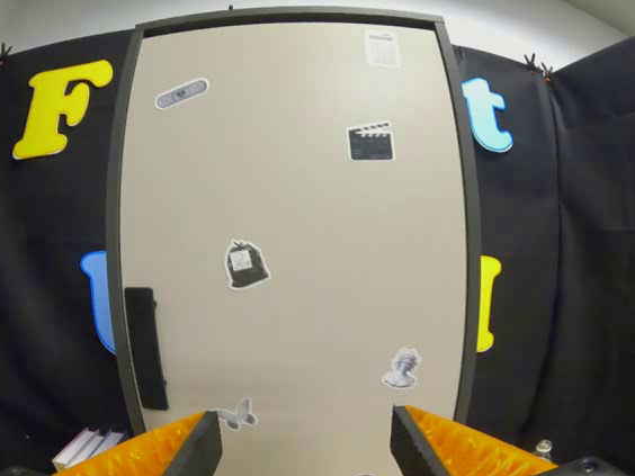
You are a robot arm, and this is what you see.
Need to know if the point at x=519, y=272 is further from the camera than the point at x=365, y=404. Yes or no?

Yes.

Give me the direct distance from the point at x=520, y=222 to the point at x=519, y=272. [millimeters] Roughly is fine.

149

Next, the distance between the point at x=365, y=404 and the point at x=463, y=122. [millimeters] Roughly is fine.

365

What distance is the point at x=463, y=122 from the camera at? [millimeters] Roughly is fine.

370

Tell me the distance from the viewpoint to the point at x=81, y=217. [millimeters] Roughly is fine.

736

